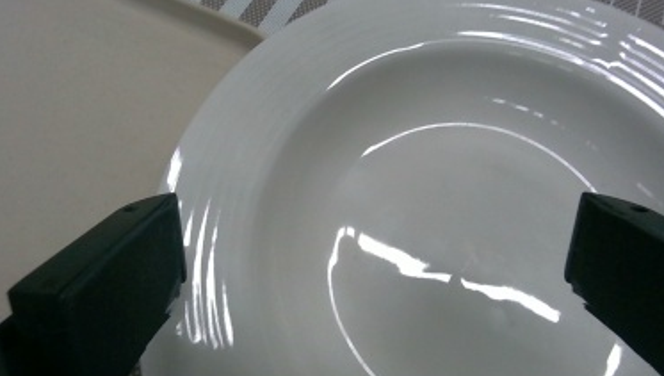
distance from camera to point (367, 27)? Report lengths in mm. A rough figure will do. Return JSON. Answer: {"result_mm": 143}
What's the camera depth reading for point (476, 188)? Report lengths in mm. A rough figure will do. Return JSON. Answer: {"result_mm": 149}
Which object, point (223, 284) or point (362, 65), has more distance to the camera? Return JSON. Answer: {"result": "point (362, 65)"}
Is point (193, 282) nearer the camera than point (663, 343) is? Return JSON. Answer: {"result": false}
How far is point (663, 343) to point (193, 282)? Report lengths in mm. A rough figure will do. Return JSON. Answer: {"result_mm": 108}
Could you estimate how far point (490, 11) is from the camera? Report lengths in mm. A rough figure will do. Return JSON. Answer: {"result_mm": 145}
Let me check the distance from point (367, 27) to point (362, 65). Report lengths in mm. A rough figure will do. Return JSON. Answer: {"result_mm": 15}
